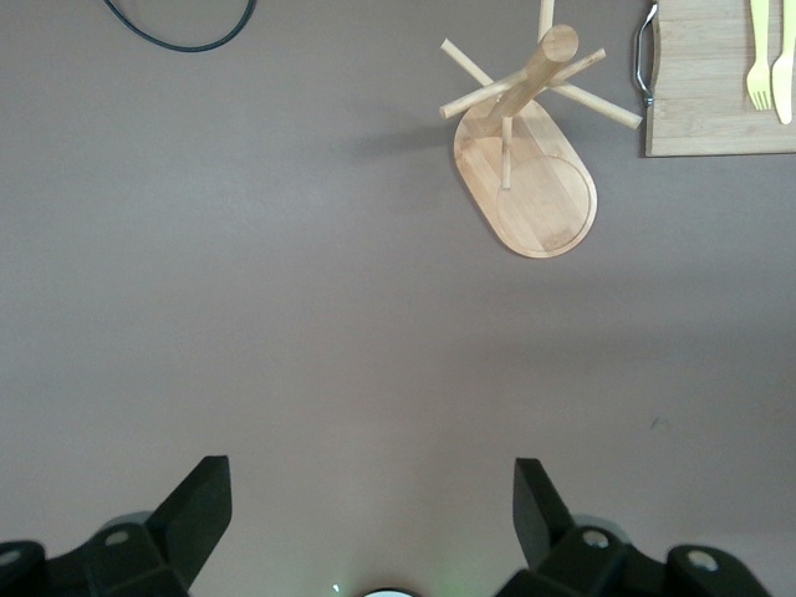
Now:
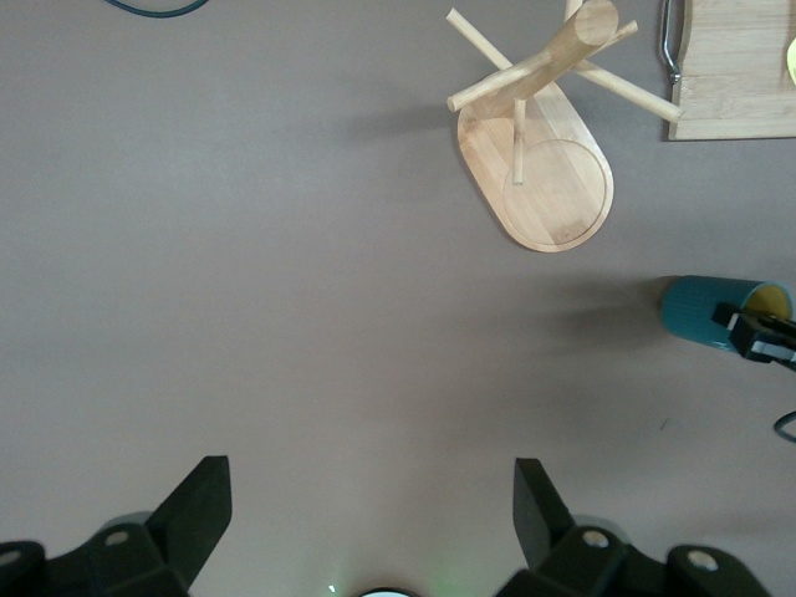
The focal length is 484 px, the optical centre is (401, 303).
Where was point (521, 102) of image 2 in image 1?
[508, 119]
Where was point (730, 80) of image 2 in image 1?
[698, 103]
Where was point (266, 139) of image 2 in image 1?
[282, 157]
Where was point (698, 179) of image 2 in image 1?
[674, 192]
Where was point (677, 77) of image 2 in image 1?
[650, 100]
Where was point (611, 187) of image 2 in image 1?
[595, 198]
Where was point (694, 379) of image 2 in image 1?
[681, 379]
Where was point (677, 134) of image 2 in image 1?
[652, 151]
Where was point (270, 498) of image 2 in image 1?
[278, 495]
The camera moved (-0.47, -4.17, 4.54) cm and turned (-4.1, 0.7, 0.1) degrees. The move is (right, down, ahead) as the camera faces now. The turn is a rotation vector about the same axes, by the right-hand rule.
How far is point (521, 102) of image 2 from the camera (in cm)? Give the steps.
Same point in image 1: (508, 119)
Lens distortion: small
Corrected for the turn = (508, 119) rotated by (4.1, -0.7, -0.1) degrees = (505, 79)
Shift in y = 79 - 102 = -23 px
Pixels from centre = 79 - 303 = -224 px
Depth = (focal length * move down - pixels from centre * move ahead) / shift = (484 * (-4.17) - (-224) * 4.54) / (-23) = (-2018.28 - (-1016.96)) / (-23) = -1001.32 / (-23) = 43.5 cm
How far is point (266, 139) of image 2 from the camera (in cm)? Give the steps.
Same point in image 1: (282, 157)
Lens distortion: small
Corrected for the turn = (282, 157) rotated by (4.1, -0.7, -0.1) degrees = (272, 118)
Shift in y = 118 - 139 = -21 px
Pixels from centre = 118 - 303 = -185 px
Depth = (focal length * move down - pixels from centre * move ahead) / shift = (484 * (-4.17) - (-185) * 4.54) / (-21) = (-2018.28 - (-839.9)) / (-21) = -1178.38 / (-21) = 56.1 cm
